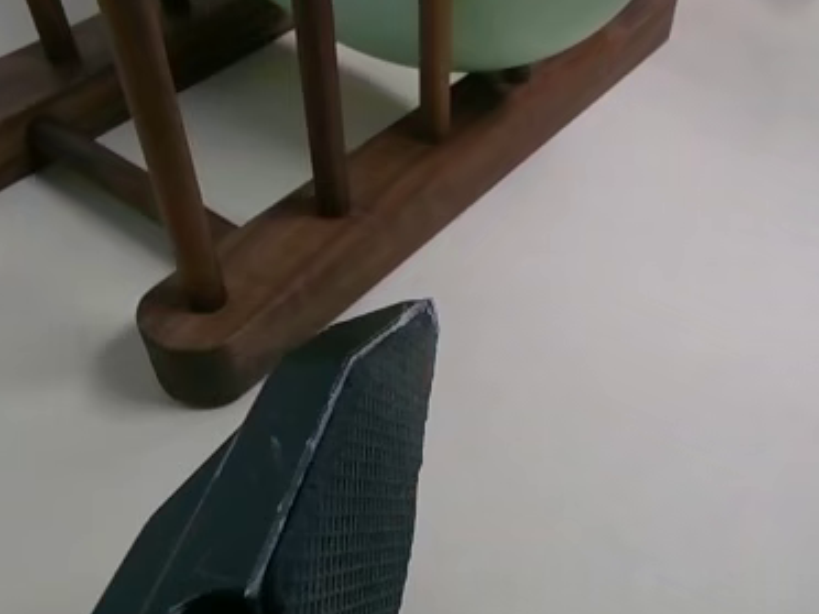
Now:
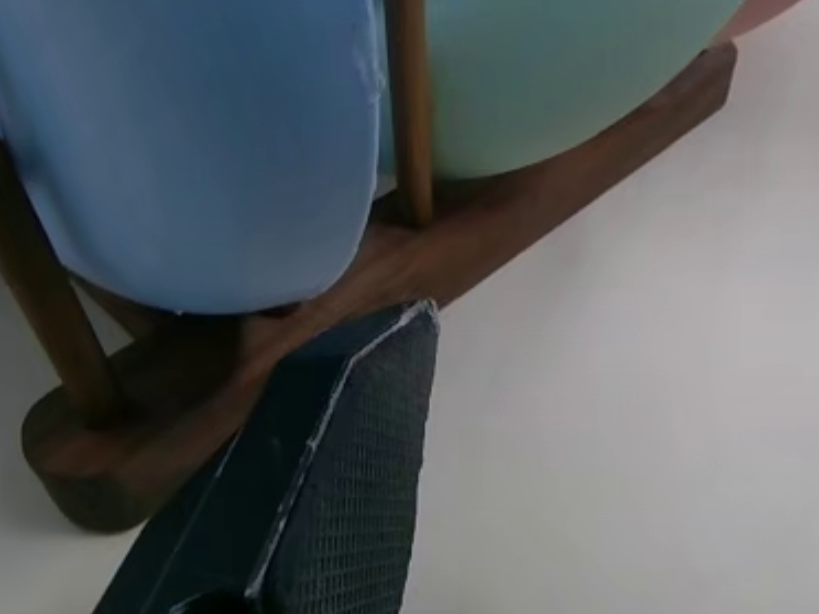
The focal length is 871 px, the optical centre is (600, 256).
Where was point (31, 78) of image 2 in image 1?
moved
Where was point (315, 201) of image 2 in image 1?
moved
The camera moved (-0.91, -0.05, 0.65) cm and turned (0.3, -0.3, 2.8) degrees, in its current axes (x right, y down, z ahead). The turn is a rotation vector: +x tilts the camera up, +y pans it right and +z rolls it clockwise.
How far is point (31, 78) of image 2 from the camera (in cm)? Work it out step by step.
In image 1: it moved, so can't triangulate
Depth ≈ 10.2 cm
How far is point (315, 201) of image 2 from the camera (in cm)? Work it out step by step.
In image 1: it moved, so can't triangulate
Depth ≈ 11.7 cm
